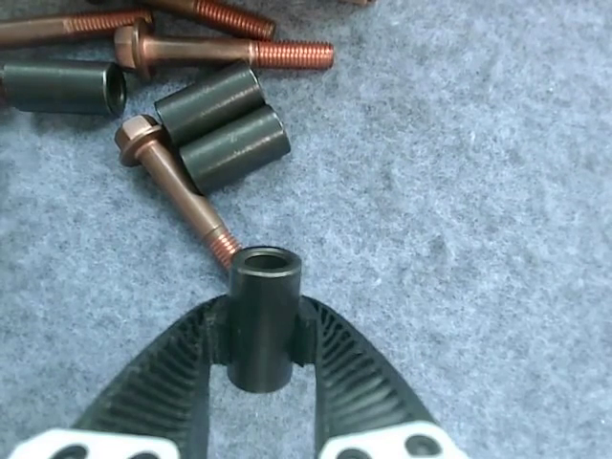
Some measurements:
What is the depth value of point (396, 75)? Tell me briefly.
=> The camera is 159 mm from point (396, 75).
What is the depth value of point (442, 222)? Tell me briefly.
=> The camera is 152 mm from point (442, 222).
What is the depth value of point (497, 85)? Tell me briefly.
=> The camera is 159 mm from point (497, 85).
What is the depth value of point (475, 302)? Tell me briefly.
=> The camera is 149 mm from point (475, 302).
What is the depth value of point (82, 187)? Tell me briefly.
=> The camera is 152 mm from point (82, 187).
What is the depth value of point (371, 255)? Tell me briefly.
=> The camera is 150 mm from point (371, 255).
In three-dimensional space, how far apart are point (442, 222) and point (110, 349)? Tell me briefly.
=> Approximately 121 mm.
